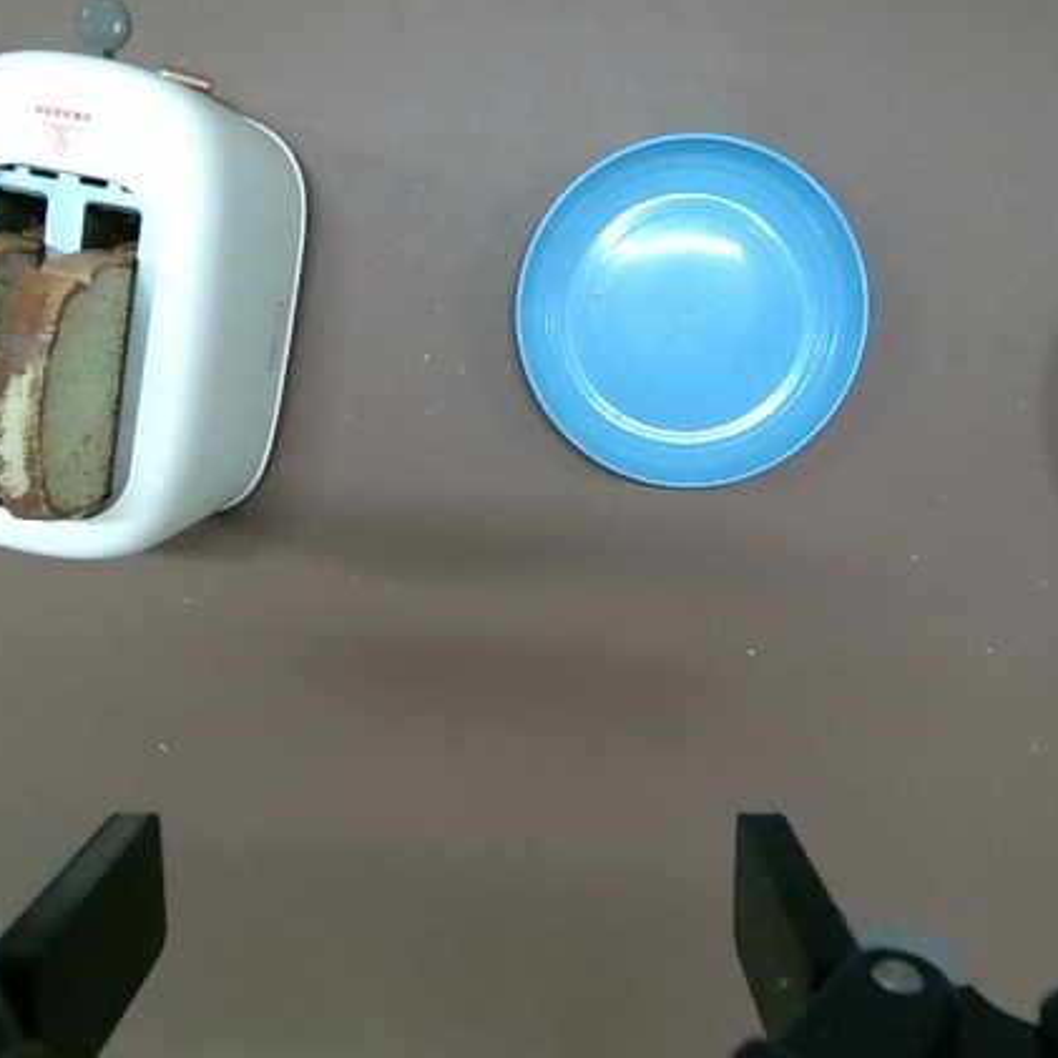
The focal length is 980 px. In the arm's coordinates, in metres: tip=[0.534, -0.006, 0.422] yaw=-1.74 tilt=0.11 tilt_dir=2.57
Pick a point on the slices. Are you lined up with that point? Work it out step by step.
Slices: at (1, 373)
Where the gripper would land: (526, 436)
Error right in the picture ≈ -0.183 m
Error up in the picture ≈ 0.063 m
Picture right, in the arm's axes = (cos(yaw), sin(yaw)) = (cos(-1.74), sin(-1.74)) = (-0.168, -0.986)
Picture up, in the arm's axes = (-sin(yaw), cos(yaw)) = (0.986, -0.168)
Move = error right × picture right + error up × picture up = -0.183 × (-0.168, -0.986) + 0.063 × (0.986, -0.168) = (0.093, 0.170) m
Goal = tip + move = (0.534, -0.006) + (0.093, 0.170) = (0.627, 0.164) m
Distance to move = √(0.093² + 0.170²) = 0.194 m
Lined up (within 0.02 m)? 0.194 ≥ 0.02, so no
